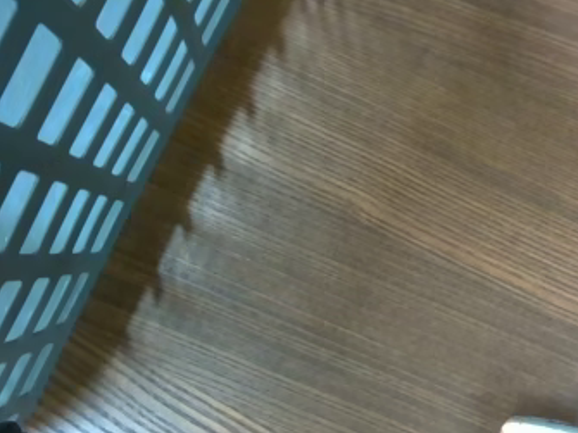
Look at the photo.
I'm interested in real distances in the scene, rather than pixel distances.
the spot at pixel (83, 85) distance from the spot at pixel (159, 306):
14.6 cm
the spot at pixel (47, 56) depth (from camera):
16.9 cm
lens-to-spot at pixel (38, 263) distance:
23.0 cm
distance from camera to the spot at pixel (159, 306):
30.8 cm
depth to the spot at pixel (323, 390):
29.2 cm
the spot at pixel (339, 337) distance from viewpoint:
29.5 cm
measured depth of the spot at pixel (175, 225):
31.3 cm
